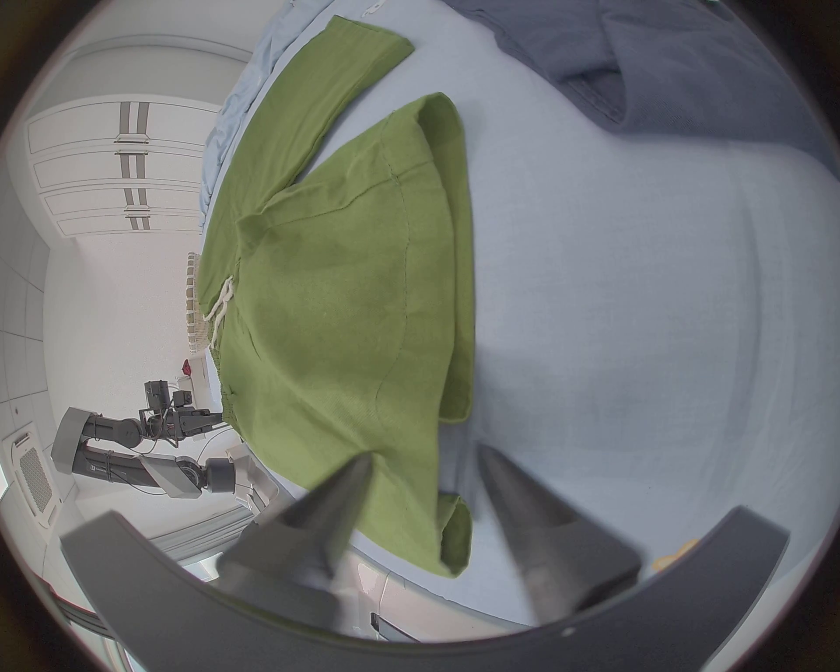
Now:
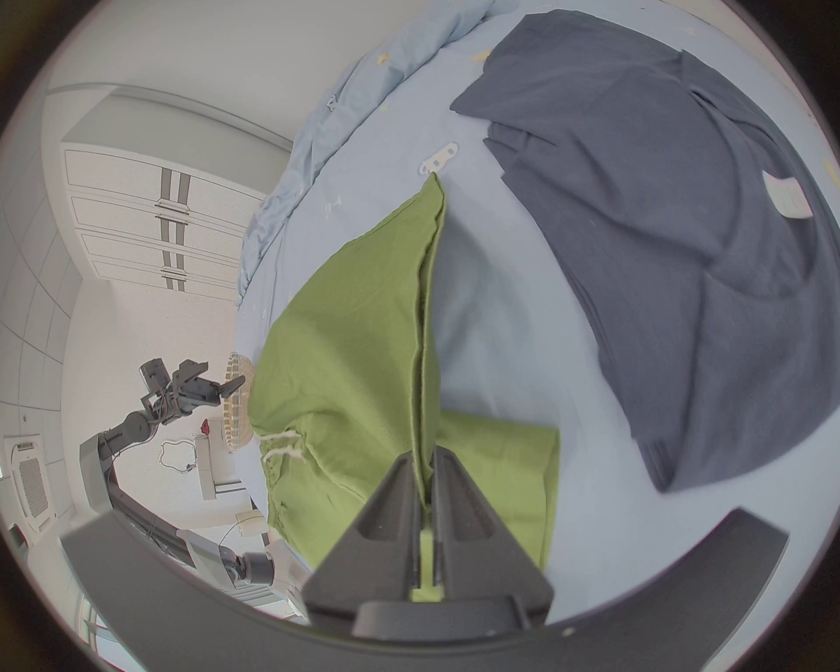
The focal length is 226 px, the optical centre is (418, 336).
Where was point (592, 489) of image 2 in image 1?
[520, 160]
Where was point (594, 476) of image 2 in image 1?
[518, 142]
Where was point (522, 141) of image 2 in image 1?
out of view
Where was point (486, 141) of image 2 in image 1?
out of view
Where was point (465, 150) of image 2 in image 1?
out of view
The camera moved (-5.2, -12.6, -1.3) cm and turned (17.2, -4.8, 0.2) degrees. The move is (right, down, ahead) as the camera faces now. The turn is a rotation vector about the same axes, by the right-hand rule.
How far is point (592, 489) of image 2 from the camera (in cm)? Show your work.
Match in image 1: (520, 160)
Lens distortion: too large to triangulate
Estimated depth ≈ 9.0 cm
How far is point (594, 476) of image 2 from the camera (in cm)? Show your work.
Match in image 1: (518, 142)
Lens distortion: too large to triangulate
Estimated depth ≈ 9.1 cm
